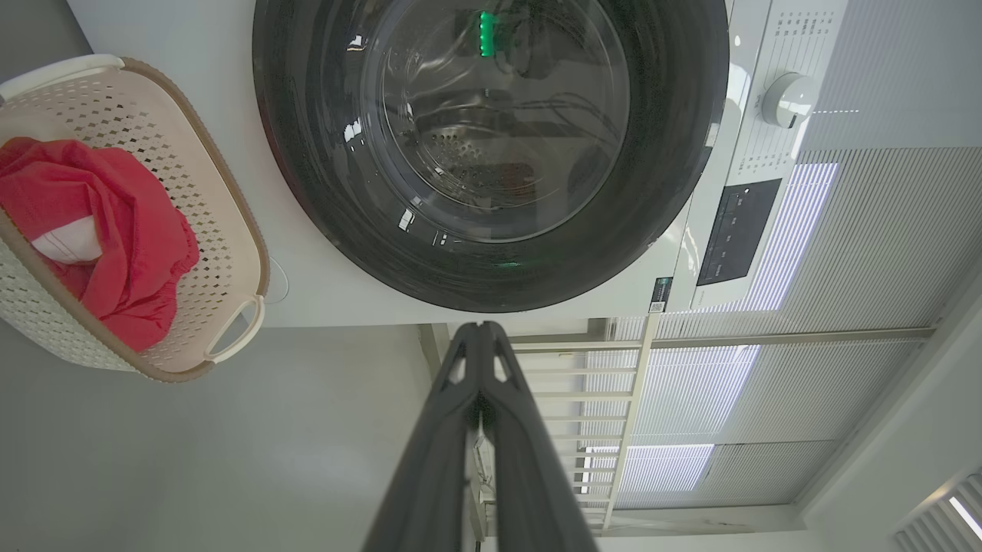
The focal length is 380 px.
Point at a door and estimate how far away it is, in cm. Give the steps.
Pixel: (322, 192)
Endpoints: (274, 156), (707, 156)
Size in the image = 707 - 274 = 433 px
Actual size ≈ 48.7 cm
Distance = focal length * actual size / size in the image = 380 * 48.7 / 433 = 42.7 cm
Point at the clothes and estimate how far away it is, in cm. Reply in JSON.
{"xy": [114, 215], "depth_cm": 33.9}
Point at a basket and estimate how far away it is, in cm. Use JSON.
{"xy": [230, 229], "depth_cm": 49.9}
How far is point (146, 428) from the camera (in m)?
0.48
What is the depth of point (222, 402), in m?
0.61
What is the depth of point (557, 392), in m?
2.17
